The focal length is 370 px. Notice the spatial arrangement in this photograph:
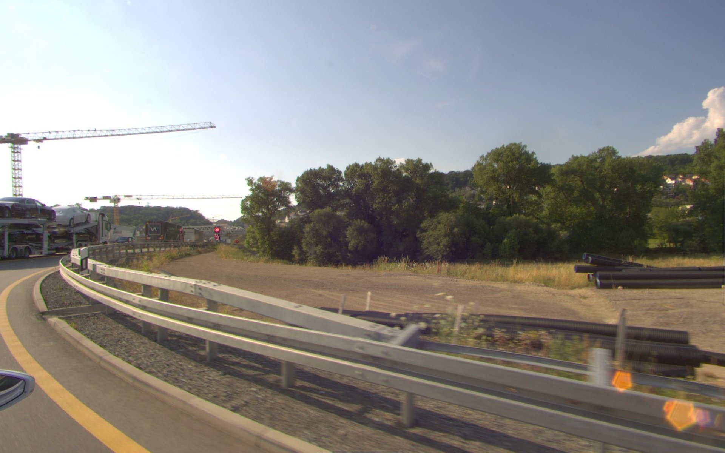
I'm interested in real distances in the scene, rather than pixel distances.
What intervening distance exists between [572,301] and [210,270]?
18624 millimetres

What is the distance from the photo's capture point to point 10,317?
6884 mm

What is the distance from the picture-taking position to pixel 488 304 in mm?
12318

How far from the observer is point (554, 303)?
41.9 feet

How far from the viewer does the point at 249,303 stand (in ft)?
38.7

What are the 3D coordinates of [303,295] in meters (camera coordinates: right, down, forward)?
(-2.16, 2.16, 13.36)

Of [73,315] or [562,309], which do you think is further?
[562,309]

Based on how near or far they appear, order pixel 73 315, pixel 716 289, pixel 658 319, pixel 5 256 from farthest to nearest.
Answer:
pixel 5 256 → pixel 716 289 → pixel 658 319 → pixel 73 315

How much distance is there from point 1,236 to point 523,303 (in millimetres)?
28879

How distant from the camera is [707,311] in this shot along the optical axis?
34.3 ft

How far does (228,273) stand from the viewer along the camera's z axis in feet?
66.4

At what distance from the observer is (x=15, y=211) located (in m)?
23.1

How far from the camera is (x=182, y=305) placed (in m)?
9.81

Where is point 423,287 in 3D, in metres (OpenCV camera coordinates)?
(2.58, 2.20, 15.77)

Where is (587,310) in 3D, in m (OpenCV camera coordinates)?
(7.10, 2.33, 11.73)

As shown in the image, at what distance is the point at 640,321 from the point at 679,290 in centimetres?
623

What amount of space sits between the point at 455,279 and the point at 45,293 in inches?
629

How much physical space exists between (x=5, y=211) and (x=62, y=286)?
60.2ft

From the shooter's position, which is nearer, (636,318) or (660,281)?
(636,318)

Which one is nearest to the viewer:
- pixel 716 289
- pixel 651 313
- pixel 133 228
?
pixel 651 313

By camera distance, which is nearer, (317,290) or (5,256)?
(317,290)

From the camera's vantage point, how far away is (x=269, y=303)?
467 inches

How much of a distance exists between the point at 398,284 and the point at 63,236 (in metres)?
30.1
